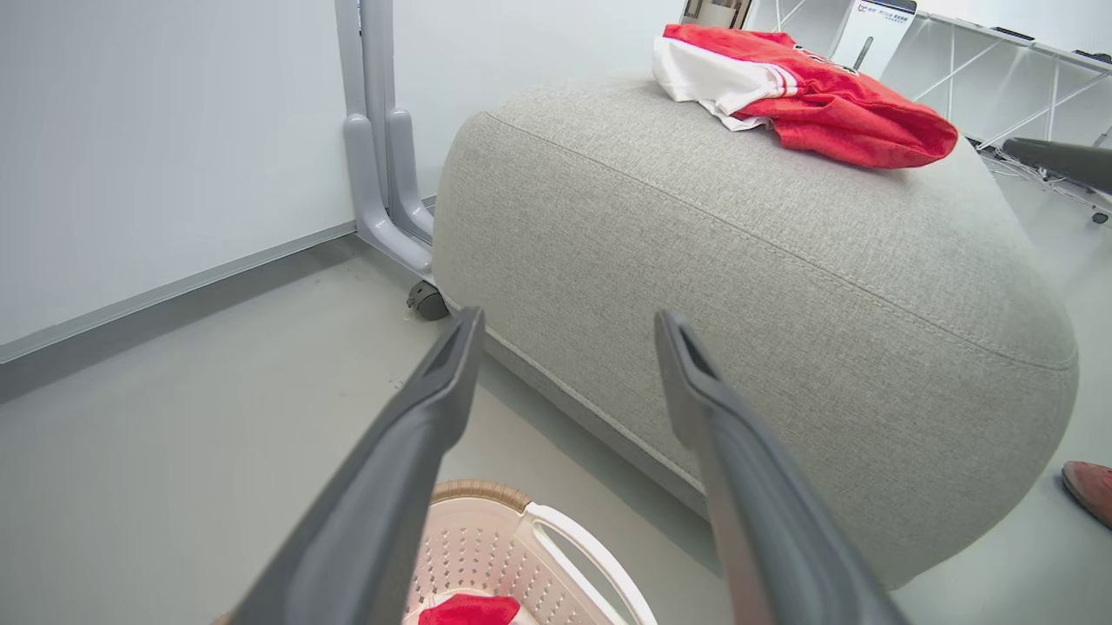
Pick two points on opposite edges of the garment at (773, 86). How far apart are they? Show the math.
True size ≈ 26.2 cm
Opposite edges: (654, 48), (955, 144)
Size in the image = √((955 - 654)² + (144 - 48)²) = 316 px
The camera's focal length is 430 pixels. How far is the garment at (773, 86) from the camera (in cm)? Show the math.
Depth = focal length × true size / size in the image = 430 × 26.2 / 316 = 35.7 cm
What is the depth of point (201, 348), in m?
0.508
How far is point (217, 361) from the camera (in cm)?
49.9
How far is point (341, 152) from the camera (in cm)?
57.9
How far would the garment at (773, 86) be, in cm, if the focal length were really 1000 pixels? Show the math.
Depth = focal length × true size / size in the image = 1000 × 26.2 / 316 = 82.9 cm
